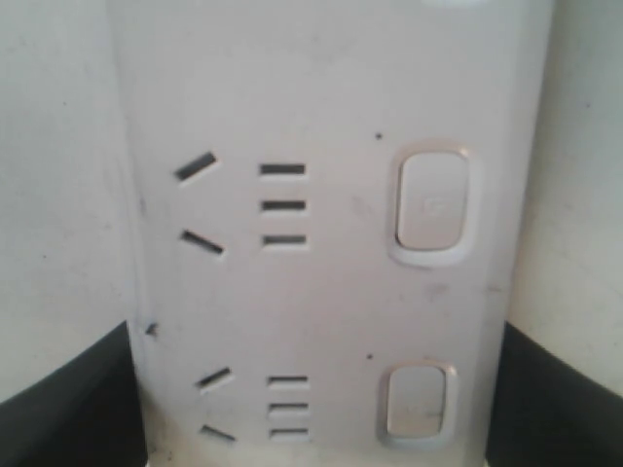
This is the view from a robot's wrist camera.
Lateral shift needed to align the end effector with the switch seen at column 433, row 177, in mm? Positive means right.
14
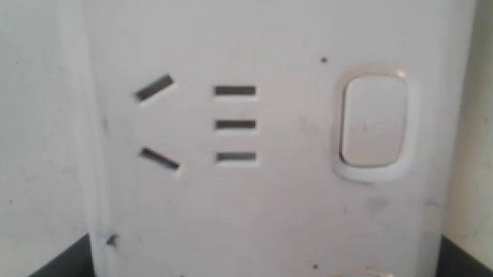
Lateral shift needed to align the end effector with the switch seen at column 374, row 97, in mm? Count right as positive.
15
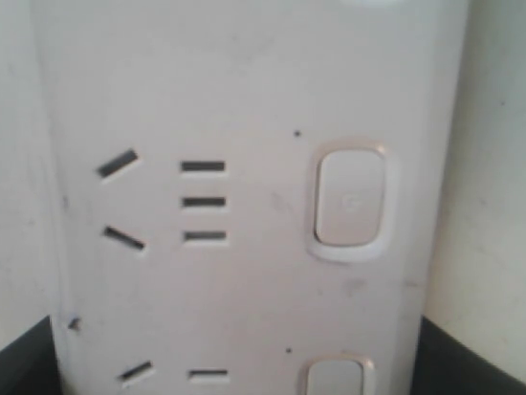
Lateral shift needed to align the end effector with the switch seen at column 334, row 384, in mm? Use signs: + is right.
14
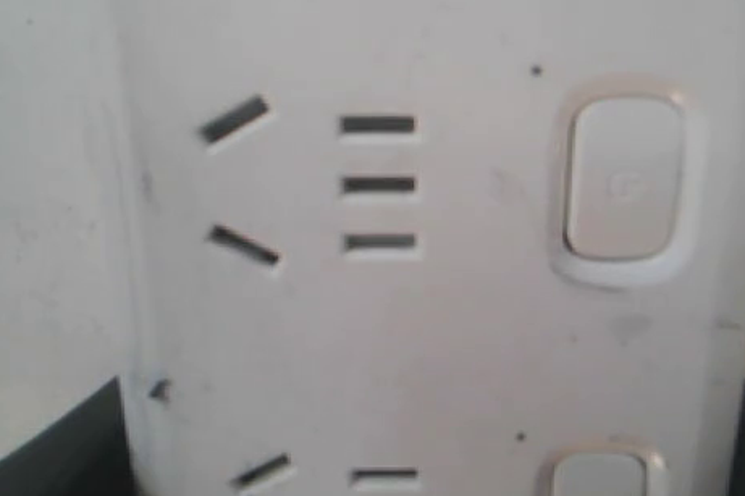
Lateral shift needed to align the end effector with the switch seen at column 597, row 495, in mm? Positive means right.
14
